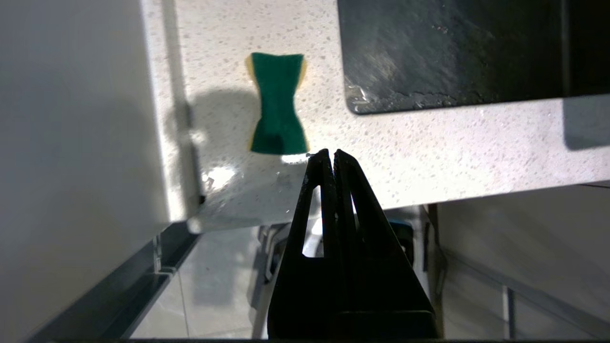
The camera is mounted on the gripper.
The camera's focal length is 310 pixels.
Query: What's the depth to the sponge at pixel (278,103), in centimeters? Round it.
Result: 31 cm
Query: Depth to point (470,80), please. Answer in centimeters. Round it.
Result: 57 cm
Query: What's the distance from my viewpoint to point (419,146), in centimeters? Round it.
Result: 33 cm
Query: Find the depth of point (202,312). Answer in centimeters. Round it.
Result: 117 cm
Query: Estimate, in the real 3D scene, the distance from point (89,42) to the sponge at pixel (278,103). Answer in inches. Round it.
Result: 7 in
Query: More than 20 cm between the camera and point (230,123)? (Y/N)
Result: Y
